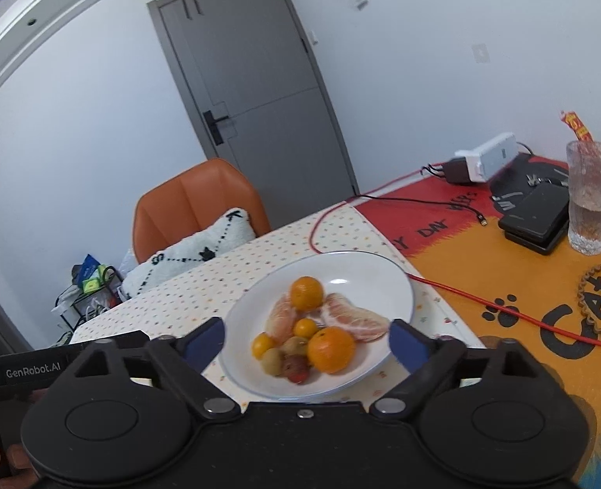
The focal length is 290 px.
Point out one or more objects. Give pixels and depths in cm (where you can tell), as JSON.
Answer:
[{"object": "glass", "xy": [588, 197]}, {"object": "white plate", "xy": [360, 267], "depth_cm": 33.7}, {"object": "power strip", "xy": [489, 154], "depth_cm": 42.0}, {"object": "red cable", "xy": [492, 303]}]

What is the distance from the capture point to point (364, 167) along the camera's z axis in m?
1.788

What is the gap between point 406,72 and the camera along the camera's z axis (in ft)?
2.933

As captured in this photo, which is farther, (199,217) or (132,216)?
(132,216)

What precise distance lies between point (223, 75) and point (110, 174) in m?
1.006

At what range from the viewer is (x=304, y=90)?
1736 millimetres

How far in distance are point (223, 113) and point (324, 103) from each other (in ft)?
2.198

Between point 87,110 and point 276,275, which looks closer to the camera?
point 276,275

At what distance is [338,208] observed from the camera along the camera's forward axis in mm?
587

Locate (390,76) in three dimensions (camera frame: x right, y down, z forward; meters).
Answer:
(0.361, -0.686, 1.004)

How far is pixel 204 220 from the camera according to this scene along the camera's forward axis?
99.8cm

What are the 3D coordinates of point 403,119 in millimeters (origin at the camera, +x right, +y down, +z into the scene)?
(428, -528, 1088)

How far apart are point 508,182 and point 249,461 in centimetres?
58.8

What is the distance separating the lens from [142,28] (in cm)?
130.8

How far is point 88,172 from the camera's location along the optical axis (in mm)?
1593

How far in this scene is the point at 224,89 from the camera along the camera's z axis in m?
1.623

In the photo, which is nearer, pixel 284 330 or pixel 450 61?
pixel 284 330

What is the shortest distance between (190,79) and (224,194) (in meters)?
1.135
